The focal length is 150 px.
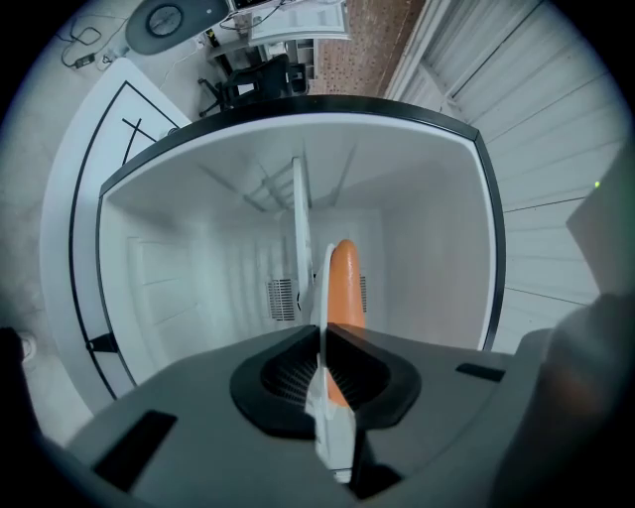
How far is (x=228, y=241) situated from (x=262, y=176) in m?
0.193

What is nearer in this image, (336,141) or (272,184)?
(336,141)

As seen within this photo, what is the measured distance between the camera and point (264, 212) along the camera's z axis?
26.4cm

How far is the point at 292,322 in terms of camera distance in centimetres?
27.9

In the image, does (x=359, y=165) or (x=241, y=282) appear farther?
(x=241, y=282)

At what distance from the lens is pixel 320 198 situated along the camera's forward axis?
21.9 cm

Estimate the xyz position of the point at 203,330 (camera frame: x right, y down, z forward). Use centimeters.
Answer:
(-23.7, 16.3, 24.5)

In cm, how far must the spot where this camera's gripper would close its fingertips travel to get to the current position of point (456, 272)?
13.2

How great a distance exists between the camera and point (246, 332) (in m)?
0.279

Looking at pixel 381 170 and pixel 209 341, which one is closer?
pixel 381 170

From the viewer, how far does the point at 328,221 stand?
0.906 feet

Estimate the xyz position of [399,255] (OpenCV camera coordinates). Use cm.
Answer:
(13.2, 0.5, 22.6)

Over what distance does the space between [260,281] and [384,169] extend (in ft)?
0.892

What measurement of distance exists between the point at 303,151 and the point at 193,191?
138 millimetres

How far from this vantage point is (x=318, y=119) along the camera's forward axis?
80 millimetres

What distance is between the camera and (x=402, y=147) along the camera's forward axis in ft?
0.338

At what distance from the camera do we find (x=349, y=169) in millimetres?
141

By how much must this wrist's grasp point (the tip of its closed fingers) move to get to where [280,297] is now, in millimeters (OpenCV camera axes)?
(-82, 33, 169)

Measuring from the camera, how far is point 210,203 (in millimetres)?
179

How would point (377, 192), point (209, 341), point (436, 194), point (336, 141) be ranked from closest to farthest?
point (336, 141), point (436, 194), point (377, 192), point (209, 341)

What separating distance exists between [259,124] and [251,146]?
0.070 ft

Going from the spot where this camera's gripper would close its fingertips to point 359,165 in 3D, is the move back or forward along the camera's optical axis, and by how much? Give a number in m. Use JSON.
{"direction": "forward", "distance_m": 0.024}

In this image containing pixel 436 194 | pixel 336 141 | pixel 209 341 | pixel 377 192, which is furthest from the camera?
pixel 209 341

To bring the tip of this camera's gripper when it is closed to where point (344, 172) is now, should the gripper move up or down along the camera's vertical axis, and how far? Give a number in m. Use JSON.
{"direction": "up", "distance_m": 0.139}

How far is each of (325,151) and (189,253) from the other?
11.67 inches

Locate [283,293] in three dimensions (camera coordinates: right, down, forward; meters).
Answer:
(-0.068, 0.079, 0.279)
